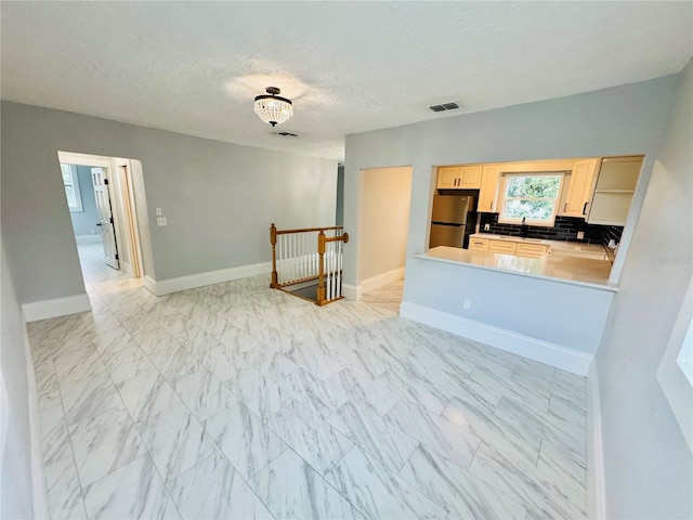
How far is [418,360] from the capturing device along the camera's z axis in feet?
8.55

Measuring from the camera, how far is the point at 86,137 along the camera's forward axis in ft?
10.4

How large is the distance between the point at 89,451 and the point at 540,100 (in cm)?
415

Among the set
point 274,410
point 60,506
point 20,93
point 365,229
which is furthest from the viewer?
point 365,229

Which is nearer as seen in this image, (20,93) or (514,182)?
(20,93)

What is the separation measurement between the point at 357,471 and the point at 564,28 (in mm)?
2634

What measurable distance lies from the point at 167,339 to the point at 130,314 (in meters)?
1.02

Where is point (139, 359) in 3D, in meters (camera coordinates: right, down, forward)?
(-1.93, 0.92, 2.50)

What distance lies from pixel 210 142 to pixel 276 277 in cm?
242

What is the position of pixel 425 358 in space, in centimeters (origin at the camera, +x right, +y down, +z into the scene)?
(77, 96, 265)

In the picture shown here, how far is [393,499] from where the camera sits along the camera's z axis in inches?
54.6

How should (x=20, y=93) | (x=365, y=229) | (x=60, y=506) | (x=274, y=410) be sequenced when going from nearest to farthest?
(x=60, y=506) → (x=274, y=410) → (x=20, y=93) → (x=365, y=229)

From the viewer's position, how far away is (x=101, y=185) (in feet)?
16.5

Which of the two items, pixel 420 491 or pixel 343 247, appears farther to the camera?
pixel 343 247

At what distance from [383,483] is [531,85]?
9.50 ft

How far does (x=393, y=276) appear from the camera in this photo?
200 inches

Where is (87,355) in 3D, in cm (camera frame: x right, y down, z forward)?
(-242, 90, 252)

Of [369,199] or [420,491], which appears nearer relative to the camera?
[420,491]

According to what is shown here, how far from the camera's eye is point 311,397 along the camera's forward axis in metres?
2.09

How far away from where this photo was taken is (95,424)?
178 centimetres

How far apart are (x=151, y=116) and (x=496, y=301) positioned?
442 centimetres

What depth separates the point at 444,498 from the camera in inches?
55.1

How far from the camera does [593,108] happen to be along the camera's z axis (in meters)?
2.14
